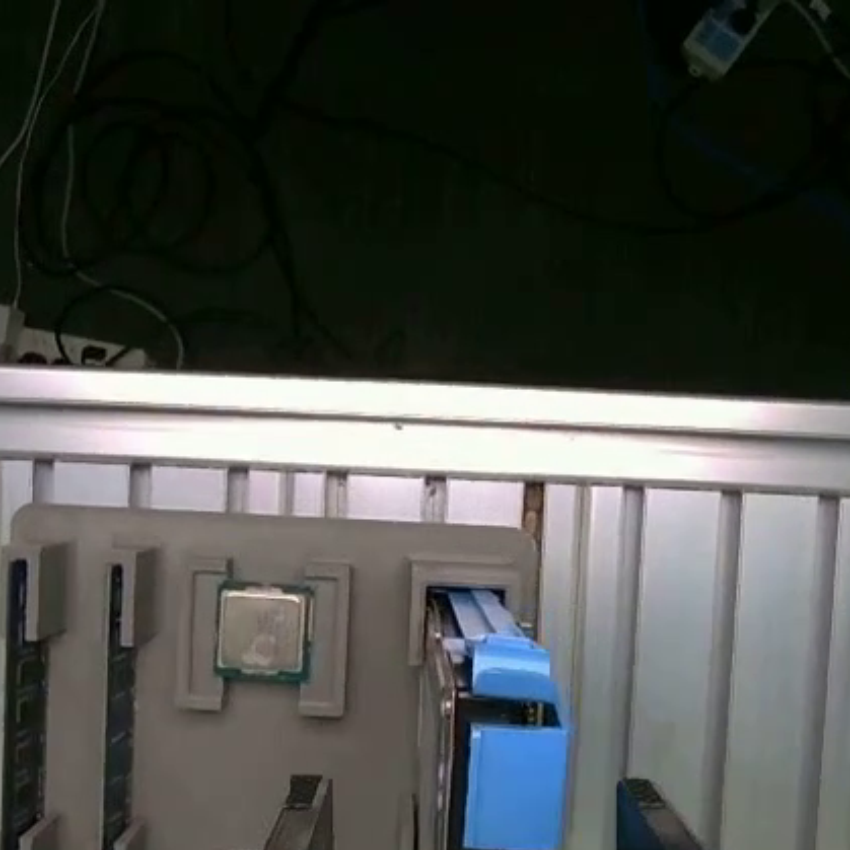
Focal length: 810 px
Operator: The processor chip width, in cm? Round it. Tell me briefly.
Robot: About 3 cm across.
